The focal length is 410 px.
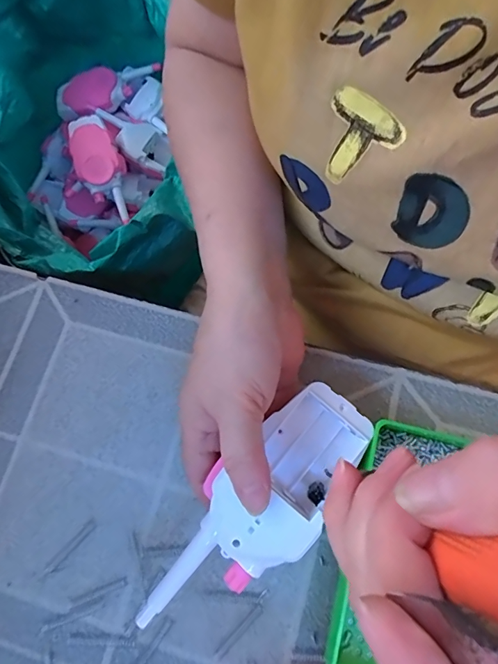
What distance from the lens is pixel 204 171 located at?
0.280m

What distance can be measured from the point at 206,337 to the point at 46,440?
153 millimetres

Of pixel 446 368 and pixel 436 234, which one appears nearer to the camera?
pixel 436 234

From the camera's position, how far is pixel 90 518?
0.273 metres

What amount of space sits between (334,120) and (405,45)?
4.1 centimetres

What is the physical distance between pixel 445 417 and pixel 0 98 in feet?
2.005

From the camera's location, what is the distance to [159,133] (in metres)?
0.609

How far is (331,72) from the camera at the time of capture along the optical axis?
180mm

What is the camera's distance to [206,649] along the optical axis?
0.251m

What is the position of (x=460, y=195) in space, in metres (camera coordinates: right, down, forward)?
(0.094, -0.061, 0.181)

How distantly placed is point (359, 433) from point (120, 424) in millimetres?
163

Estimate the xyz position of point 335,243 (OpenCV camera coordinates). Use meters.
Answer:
(0.060, -0.061, 0.280)

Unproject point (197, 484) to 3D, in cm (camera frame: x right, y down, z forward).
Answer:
(-3.1, 9.3, 25.0)

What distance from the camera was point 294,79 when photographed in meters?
0.197

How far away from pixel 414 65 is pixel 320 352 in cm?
17.8

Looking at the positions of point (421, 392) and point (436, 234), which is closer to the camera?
point (436, 234)

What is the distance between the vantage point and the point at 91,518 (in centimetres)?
27.2

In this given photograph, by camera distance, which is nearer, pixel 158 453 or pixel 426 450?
pixel 426 450

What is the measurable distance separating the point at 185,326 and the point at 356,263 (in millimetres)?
130

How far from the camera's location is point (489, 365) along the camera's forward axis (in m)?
0.302

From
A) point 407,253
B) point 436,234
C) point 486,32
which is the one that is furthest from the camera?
point 407,253

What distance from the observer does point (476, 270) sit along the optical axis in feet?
0.673

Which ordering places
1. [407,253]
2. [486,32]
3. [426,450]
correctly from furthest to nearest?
[426,450], [407,253], [486,32]
